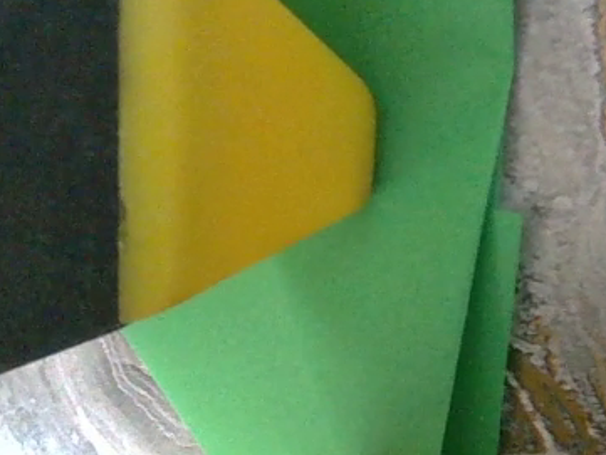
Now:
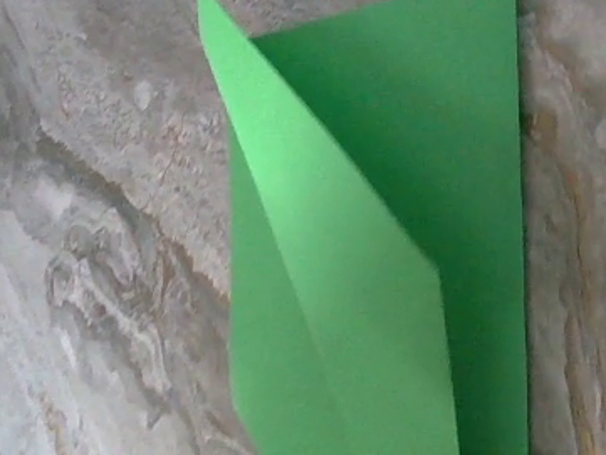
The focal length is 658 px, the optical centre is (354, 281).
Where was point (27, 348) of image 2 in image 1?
out of view
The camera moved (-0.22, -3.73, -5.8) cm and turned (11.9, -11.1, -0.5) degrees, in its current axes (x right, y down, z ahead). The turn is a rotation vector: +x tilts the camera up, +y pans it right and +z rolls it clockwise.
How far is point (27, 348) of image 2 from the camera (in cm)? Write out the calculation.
Match in image 1: out of view, so can't triangulate
Depth ~ 30.6 cm
